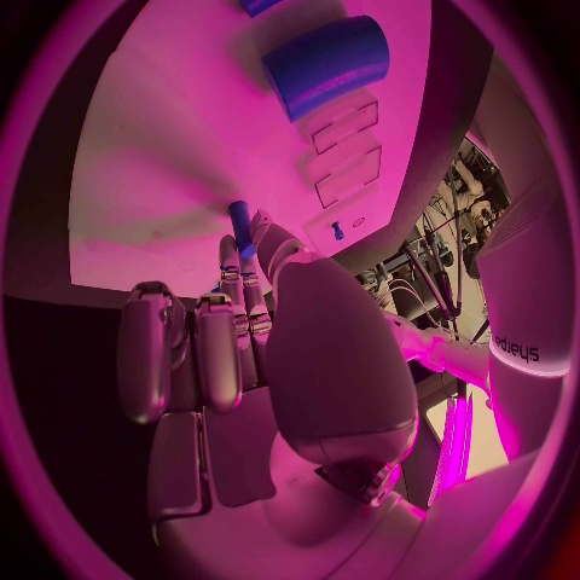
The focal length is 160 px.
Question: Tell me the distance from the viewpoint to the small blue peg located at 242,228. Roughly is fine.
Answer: 12 centimetres.

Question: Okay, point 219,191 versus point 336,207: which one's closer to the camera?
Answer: That's point 219,191.

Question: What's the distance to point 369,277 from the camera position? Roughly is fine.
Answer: I'd say 147 centimetres.

